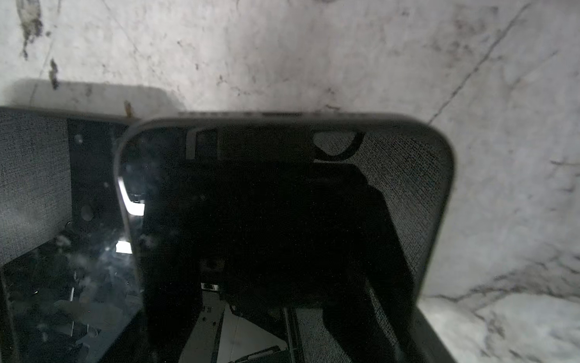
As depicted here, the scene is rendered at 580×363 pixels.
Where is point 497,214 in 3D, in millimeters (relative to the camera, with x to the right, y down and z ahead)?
(66, 9, 96)

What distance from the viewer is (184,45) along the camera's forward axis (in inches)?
3.10

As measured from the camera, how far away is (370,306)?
9.5 cm

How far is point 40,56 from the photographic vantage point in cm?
7.9

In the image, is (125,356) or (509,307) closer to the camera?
(125,356)

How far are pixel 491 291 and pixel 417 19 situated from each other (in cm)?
8.9

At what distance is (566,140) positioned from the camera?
0.291 ft

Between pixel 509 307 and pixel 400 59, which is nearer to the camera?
pixel 400 59

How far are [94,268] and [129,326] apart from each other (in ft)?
0.109

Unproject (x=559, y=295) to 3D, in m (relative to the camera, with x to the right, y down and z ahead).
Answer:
(0.089, 0.035, 0.105)

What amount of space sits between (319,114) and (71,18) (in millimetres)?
89

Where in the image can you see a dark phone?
[280,196]

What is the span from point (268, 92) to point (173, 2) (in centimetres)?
4.0

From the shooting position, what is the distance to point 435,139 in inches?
3.43

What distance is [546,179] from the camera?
92mm

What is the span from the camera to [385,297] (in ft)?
0.315

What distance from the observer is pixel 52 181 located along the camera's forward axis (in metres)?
0.084
